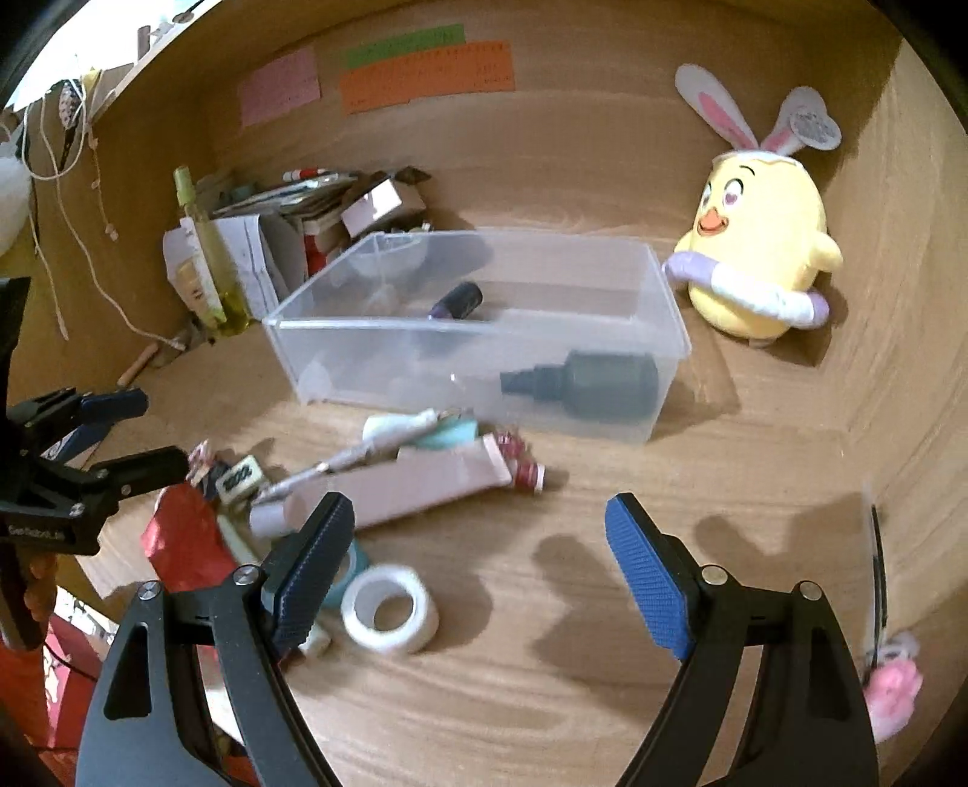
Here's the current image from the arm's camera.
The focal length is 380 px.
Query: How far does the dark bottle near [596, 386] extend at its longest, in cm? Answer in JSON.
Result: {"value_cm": 8.7}
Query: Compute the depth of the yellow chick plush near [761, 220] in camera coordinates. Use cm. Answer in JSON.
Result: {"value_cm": 19.9}
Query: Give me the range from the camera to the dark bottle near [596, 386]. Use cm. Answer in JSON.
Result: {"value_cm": 19.5}
